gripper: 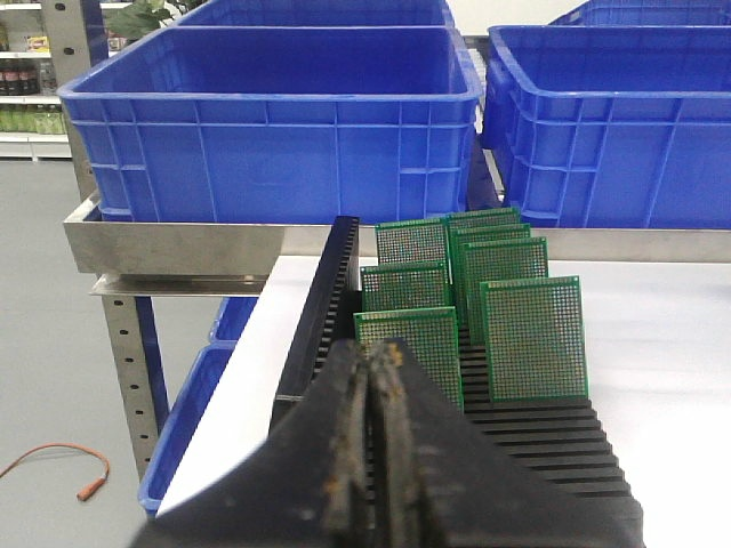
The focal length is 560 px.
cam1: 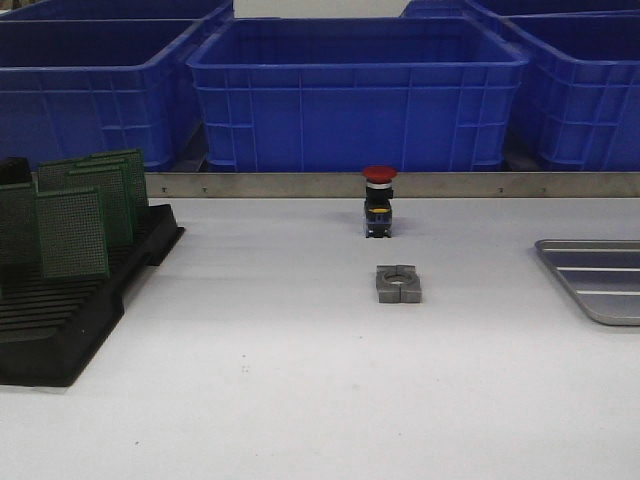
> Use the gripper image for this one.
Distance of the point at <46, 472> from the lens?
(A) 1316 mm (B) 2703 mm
(A)
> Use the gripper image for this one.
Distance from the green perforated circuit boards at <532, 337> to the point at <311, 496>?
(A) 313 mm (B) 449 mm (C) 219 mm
(A)
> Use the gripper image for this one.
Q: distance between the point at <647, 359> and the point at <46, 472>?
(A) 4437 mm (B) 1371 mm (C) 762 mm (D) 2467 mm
(B)
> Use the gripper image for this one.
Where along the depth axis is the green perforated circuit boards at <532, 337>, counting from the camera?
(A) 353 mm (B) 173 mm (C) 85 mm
(A)
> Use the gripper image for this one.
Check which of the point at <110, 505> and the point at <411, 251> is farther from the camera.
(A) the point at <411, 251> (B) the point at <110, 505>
(B)
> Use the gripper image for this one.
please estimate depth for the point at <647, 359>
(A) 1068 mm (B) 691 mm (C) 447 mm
(C)
